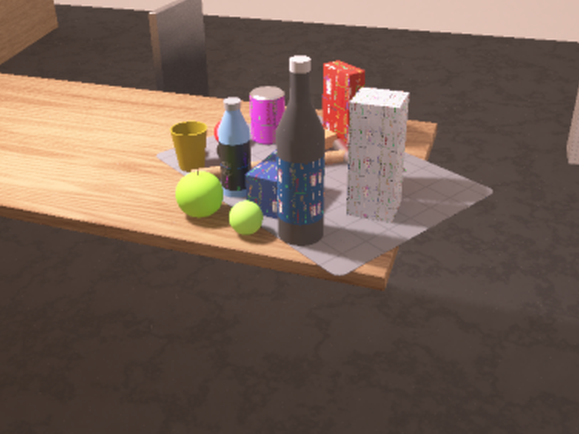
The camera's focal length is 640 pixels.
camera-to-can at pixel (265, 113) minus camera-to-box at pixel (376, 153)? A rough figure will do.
29 centimeters
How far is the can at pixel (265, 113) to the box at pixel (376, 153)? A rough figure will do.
37 centimeters
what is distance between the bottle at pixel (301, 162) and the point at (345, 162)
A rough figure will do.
32 centimeters
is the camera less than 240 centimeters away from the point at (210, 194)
yep
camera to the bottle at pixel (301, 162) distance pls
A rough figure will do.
96 centimeters
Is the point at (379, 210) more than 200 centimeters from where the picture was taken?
nope
